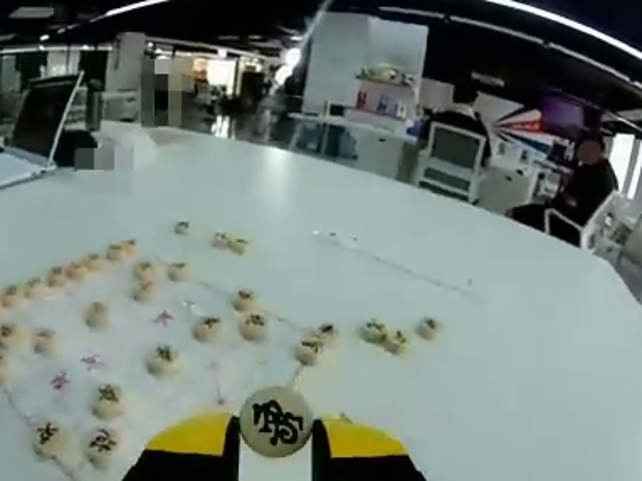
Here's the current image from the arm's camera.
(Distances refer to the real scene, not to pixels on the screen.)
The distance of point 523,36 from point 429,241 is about 5.00 m.
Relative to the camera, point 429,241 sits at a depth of 0.64 m.
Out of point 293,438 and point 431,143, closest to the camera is point 293,438.
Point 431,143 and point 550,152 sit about 1.22 m from each other.
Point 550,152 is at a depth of 2.64 m.
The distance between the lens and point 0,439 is 0.14 m.
